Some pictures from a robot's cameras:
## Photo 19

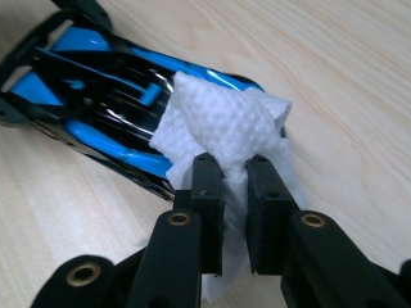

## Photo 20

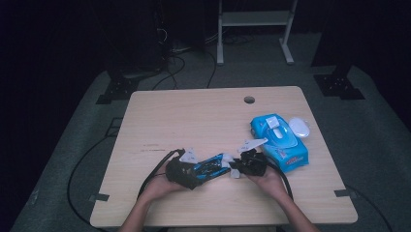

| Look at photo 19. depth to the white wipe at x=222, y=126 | 0.091 meters. |
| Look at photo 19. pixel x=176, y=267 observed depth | 0.052 meters. |
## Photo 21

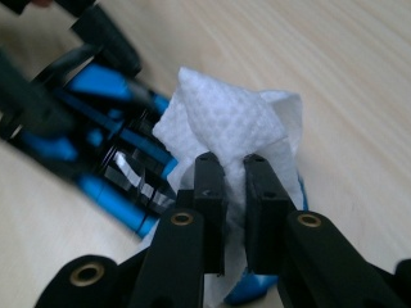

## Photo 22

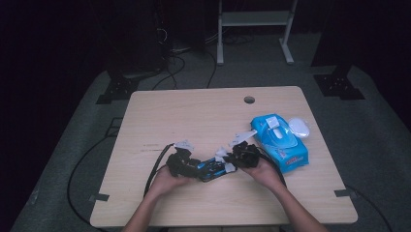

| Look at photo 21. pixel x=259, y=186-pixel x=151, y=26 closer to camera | Pixel x=259, y=186. |
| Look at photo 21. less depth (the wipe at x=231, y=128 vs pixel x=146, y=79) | The wipe at x=231, y=128. |
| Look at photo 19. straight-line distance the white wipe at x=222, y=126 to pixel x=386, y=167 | 0.096 meters. |
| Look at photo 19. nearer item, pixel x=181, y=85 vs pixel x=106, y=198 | Pixel x=181, y=85. |
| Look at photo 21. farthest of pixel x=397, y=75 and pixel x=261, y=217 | Pixel x=397, y=75. |
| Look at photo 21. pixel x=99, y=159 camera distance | 0.125 meters. |
